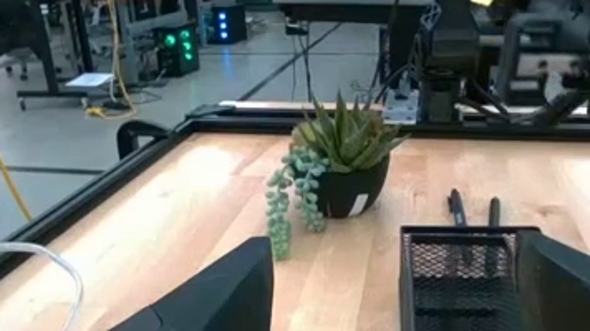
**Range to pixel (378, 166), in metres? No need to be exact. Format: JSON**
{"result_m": 0.50}

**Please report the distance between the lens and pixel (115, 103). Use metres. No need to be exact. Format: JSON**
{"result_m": 4.35}

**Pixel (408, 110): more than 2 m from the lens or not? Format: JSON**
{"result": false}

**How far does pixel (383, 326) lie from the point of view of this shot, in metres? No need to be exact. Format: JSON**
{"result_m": 0.37}

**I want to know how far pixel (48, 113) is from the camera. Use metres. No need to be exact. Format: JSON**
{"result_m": 4.26}

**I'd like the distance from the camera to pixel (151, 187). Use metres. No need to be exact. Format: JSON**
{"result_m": 0.63}

